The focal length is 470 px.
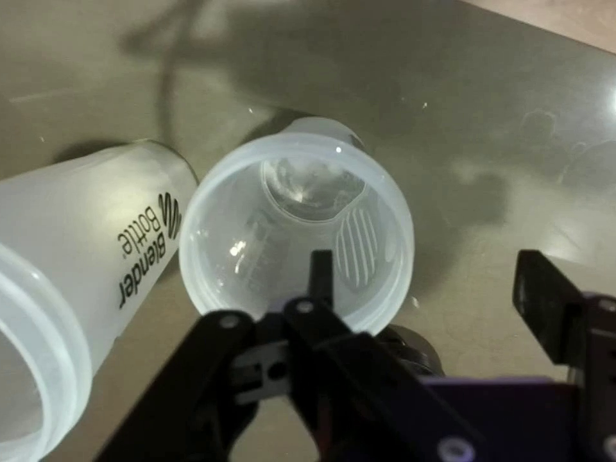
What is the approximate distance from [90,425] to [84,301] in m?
0.28

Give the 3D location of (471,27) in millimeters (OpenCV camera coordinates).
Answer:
(96, -120, 272)

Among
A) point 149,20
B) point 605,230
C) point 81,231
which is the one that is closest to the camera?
point 81,231

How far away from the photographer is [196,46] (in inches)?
11.24

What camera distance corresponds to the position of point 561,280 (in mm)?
134

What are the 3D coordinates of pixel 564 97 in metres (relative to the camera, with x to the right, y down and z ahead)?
(0.159, -0.083, 0.282)

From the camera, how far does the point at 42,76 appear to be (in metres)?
0.30

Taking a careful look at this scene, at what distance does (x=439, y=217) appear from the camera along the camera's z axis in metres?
0.32

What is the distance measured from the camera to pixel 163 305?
0.34 metres

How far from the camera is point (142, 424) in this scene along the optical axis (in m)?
0.09

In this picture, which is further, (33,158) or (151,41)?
(33,158)

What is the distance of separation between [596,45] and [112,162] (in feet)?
0.93

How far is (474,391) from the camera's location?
91 millimetres

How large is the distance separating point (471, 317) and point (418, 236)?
7.9 cm

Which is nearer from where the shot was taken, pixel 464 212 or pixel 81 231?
pixel 81 231

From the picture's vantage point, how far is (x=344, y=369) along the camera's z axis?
0.09 m

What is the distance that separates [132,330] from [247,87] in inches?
7.66

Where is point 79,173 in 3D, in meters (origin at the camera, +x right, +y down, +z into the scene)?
(-0.100, -0.025, 0.215)

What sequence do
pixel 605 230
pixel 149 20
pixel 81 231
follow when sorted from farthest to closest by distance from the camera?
pixel 605 230, pixel 149 20, pixel 81 231

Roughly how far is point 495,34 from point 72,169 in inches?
9.44

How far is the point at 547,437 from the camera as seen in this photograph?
79mm

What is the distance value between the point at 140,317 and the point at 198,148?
134 mm
